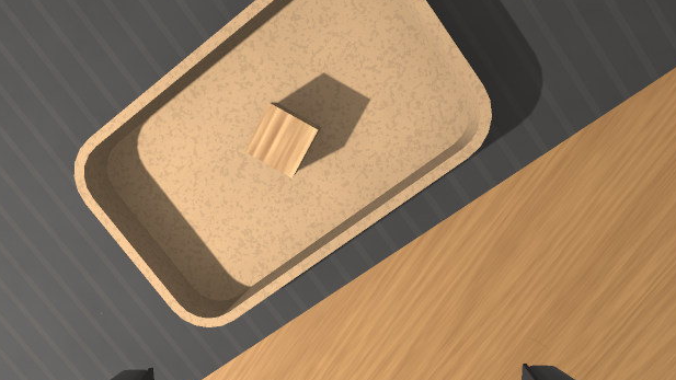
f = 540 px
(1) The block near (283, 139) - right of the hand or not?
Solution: no
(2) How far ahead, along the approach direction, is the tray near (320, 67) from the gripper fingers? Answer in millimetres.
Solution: Around 261 millimetres to go.
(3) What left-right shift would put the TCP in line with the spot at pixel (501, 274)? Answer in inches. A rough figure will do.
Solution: It's 5 inches right.
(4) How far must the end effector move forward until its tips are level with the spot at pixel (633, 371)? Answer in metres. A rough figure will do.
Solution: 0.26 metres forward.
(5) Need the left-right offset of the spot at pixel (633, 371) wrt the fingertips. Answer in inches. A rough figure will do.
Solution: For the spot at pixel (633, 371): 9 inches right.
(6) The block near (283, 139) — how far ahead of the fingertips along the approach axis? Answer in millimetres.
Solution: 227 millimetres more.
